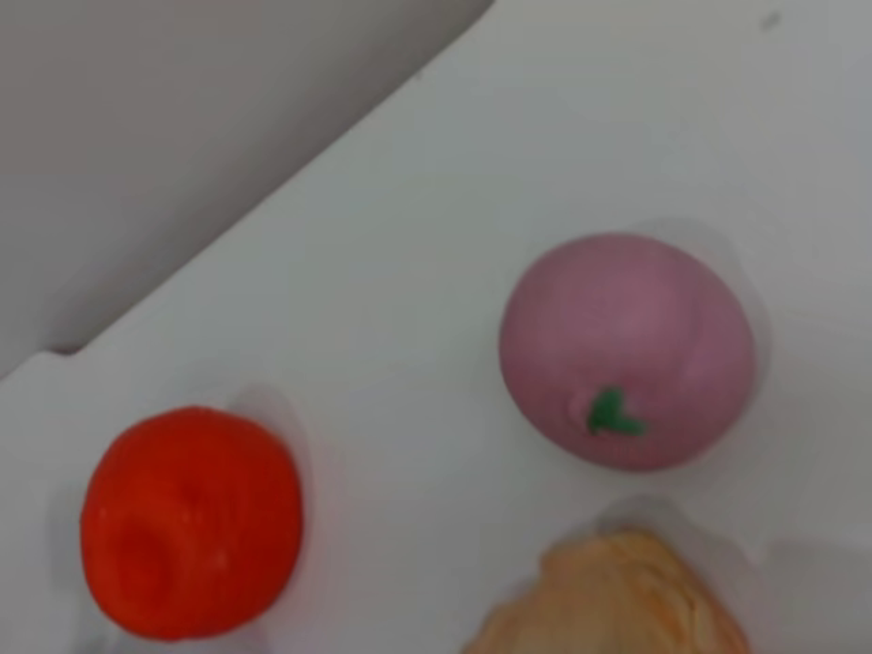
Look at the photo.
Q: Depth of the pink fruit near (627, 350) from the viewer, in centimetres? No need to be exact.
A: Approximately 20cm
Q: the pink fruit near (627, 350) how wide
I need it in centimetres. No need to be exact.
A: Approximately 7cm
